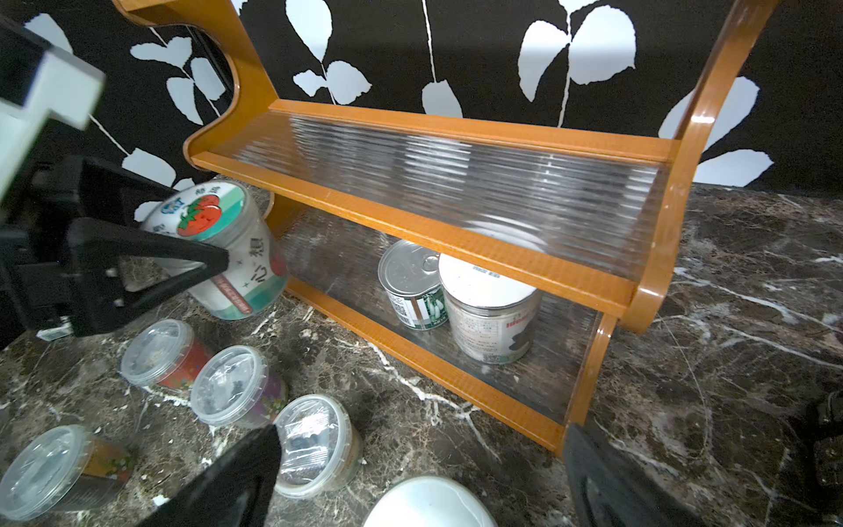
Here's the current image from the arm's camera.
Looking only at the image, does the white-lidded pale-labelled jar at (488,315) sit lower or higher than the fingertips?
The white-lidded pale-labelled jar at (488,315) is higher in the image.
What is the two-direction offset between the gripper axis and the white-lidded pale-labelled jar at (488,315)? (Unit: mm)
You'd move 51 mm to the right and 37 mm down.
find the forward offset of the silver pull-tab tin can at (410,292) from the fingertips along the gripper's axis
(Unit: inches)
7.1 in more.
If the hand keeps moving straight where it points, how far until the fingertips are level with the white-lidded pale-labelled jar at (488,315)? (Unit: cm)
Looks like 12.0 cm.
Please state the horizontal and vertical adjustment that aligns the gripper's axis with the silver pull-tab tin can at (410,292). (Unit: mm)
To line the gripper up with the silver pull-tab tin can at (410,292) in its own frame, it should move 9 mm to the left and 54 mm down.
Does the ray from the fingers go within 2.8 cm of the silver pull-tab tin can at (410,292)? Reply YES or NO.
NO.
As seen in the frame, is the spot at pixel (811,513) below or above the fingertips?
The spot at pixel (811,513) appears below the fingertips in the frame.
